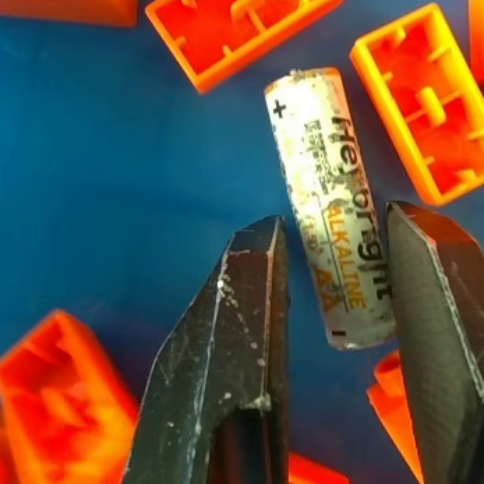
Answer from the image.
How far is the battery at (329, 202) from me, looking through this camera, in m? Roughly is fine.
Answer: Around 0.10 meters
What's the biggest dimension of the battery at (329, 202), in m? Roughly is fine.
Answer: Around 0.05 meters
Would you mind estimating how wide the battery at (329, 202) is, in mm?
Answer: Around 14 millimeters
